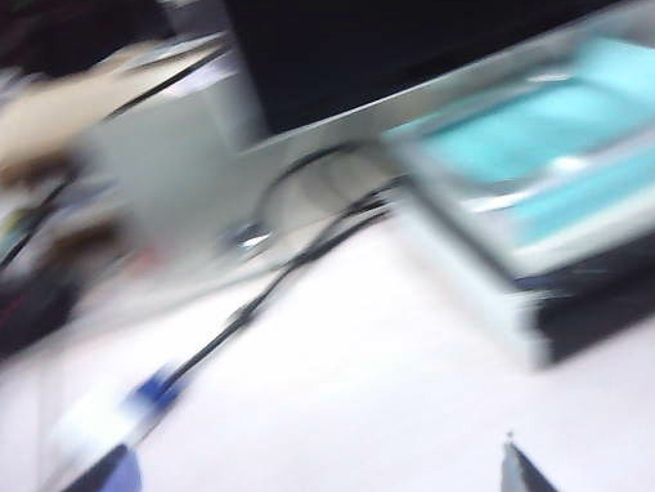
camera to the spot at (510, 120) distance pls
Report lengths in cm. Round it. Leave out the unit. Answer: 46
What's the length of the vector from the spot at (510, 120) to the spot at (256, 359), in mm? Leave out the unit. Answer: 277
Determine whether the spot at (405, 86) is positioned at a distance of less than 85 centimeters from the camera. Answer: yes
